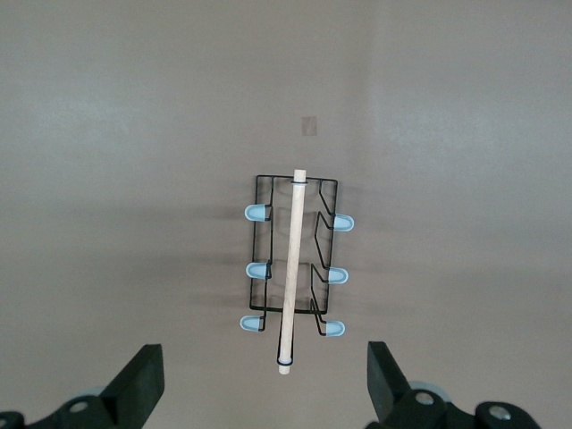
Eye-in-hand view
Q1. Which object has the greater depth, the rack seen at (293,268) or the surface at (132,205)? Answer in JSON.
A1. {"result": "surface at (132,205)"}

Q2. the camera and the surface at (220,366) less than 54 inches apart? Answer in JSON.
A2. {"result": true}

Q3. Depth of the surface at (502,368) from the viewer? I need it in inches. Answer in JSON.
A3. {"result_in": 23.8}

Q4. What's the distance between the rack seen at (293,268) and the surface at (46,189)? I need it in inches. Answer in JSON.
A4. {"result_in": 17.7}

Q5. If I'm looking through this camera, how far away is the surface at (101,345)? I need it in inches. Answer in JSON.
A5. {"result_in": 23.9}

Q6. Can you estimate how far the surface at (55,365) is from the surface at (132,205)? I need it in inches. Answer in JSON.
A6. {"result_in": 13.0}

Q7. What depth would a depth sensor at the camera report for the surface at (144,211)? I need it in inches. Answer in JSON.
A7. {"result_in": 22.5}

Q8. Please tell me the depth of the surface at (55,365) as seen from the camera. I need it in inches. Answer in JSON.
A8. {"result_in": 24.2}

